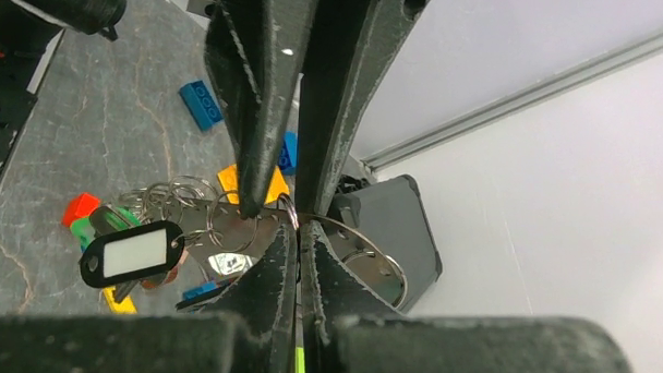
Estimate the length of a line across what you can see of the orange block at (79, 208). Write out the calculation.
True span ≈ 3.6 cm
Endpoints: (62, 223), (93, 196)
Span in the image = √((93 − 62)² + (223 − 196)²) = 41 px
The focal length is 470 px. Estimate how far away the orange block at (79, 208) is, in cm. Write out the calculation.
Distance = focal length × true span / span in the image = 470 × 3.6 / 41 = 41.3 cm
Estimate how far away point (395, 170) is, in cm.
108.6
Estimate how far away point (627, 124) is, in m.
0.81
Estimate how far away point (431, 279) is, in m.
0.84
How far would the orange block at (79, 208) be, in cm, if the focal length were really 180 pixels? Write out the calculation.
Distance = focal length × true span / span in the image = 180 × 3.6 / 41 = 15.8 cm
